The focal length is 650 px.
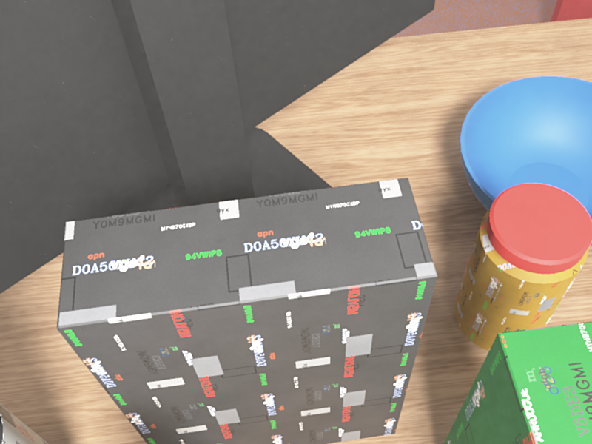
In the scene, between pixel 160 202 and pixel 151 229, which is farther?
pixel 160 202

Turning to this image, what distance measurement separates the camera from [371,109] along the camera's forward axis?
66.1 centimetres

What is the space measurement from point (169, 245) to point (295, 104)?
1.296 ft

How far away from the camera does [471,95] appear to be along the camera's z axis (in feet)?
2.19

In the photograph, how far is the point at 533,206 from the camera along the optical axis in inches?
16.52

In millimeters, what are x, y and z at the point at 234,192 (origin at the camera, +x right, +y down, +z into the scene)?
(-47, -22, 499)

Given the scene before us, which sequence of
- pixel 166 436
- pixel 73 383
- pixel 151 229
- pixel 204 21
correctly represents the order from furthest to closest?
pixel 73 383 → pixel 166 436 → pixel 204 21 → pixel 151 229

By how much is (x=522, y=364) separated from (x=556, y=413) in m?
0.02

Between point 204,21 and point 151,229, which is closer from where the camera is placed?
point 151,229

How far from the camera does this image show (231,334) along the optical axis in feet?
1.00

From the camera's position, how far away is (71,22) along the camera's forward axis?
13.52 inches

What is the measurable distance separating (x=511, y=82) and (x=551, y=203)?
0.20m

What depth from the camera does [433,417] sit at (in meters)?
0.48

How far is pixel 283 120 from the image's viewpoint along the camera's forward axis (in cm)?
65.8

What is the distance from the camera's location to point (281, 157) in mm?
616

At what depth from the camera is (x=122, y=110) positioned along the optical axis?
406mm

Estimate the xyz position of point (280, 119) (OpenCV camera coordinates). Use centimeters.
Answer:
(-1.6, -10.4, 65.8)

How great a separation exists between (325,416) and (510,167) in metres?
0.31

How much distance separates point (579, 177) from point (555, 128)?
52mm

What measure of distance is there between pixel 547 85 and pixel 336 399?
366mm

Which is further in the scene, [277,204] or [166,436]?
[166,436]

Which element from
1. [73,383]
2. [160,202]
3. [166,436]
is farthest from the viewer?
[160,202]

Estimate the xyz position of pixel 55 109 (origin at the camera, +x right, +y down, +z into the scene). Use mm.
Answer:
(-137, -64, 371)
